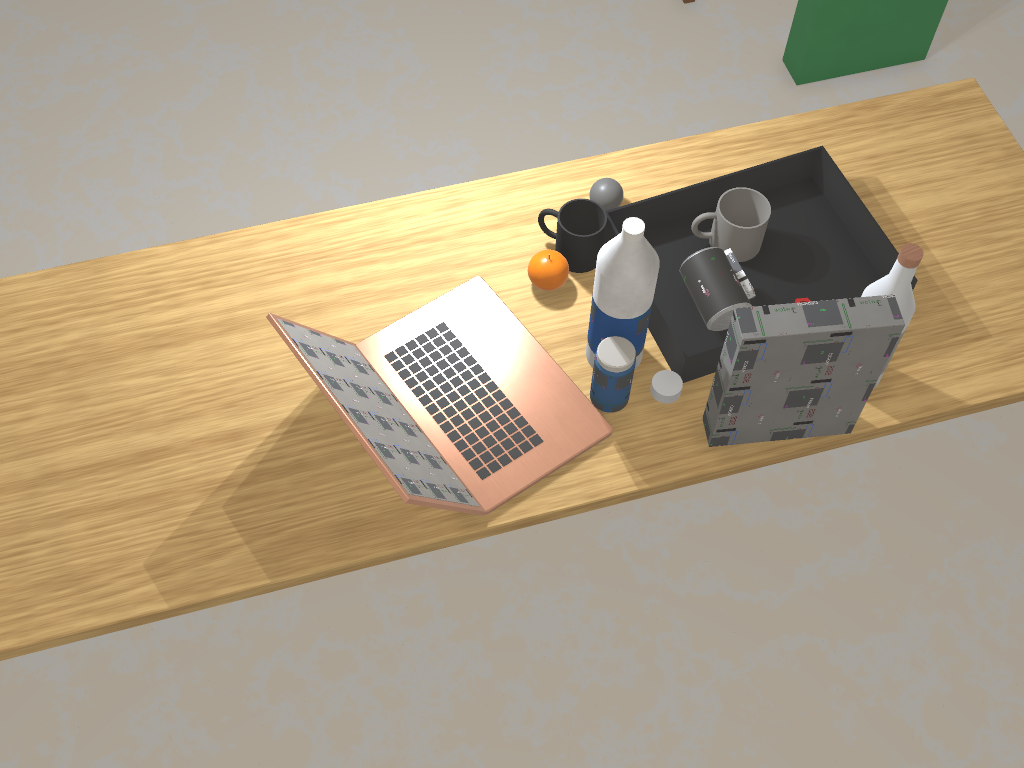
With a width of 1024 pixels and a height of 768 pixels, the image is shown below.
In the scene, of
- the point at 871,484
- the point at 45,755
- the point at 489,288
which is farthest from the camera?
the point at 871,484

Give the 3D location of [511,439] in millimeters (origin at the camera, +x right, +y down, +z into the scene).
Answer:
(-1, 82, 1821)

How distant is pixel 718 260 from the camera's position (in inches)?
73.17

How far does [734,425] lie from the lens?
5.856 feet

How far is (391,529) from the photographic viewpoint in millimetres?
1754

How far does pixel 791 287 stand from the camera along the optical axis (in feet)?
6.525

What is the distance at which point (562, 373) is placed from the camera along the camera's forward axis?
1884 millimetres

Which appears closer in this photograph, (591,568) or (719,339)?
(719,339)

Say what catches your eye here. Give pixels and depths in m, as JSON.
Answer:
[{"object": "cap", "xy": [666, 386], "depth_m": 1.863}, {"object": "ball", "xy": [607, 193], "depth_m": 2.024}]

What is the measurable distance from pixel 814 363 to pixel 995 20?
2096 mm

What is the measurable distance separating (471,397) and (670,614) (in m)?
0.784

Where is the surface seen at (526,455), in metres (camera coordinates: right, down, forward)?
(0.021, 0.105, 1.807)

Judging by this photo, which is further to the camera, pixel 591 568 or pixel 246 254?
pixel 591 568

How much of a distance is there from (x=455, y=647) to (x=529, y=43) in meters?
1.656

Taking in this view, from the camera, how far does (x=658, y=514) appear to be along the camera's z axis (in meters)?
2.513

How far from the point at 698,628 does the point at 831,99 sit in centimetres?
148.9

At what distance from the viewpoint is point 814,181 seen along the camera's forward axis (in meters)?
2.109

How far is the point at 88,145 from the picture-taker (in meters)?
3.019
